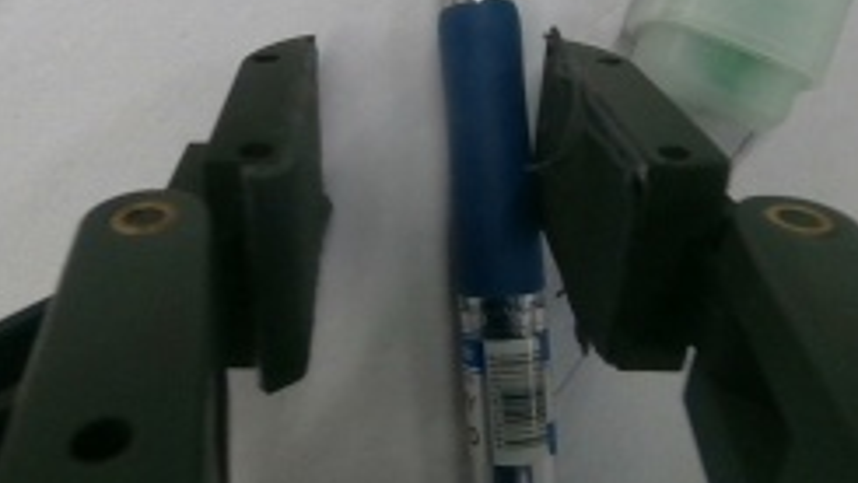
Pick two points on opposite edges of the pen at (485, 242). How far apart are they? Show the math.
Real size ≈ 1.1 cm
Edge pixels: (454, 245), (537, 239)
Size in the image = √((537 - 454)² + (245 - 239)²) = 83 px
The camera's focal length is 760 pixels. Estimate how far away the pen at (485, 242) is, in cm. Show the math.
Distance = focal length · real size / size in the image = 760 · 1.1 / 83 = 10.1 cm
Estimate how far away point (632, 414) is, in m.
0.107
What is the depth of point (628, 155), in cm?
7.0
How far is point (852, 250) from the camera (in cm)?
6.6
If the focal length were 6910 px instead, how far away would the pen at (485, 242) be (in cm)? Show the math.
Distance = focal length · real size / size in the image = 6910 · 1.1 / 83 = 91.6 cm
